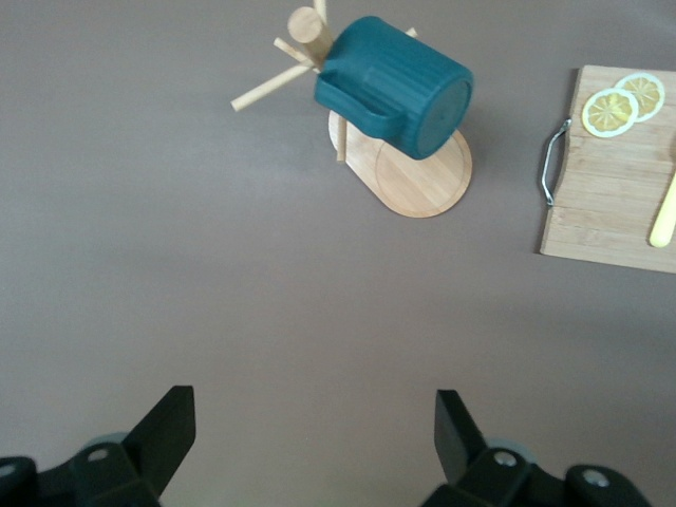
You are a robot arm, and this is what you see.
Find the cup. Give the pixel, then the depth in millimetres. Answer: (x=396, y=88), 290 millimetres
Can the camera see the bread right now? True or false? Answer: false
